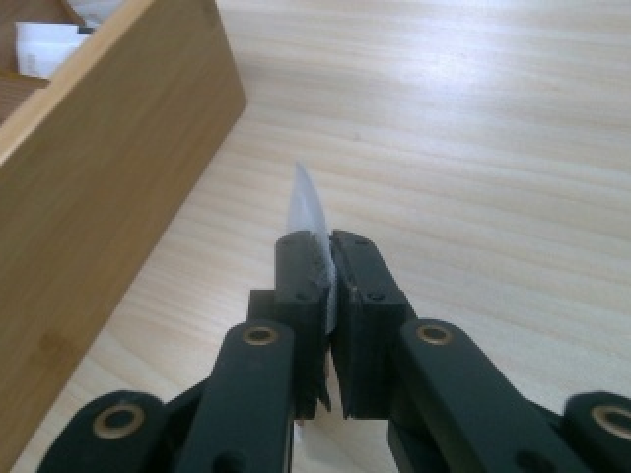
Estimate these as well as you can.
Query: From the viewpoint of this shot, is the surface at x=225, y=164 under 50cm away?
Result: yes
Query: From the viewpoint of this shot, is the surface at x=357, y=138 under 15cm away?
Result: no
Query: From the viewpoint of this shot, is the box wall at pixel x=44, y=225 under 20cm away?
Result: yes
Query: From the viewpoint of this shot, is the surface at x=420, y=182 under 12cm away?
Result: no
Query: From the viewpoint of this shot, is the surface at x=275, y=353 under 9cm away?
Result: yes
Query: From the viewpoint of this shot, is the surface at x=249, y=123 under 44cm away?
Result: yes
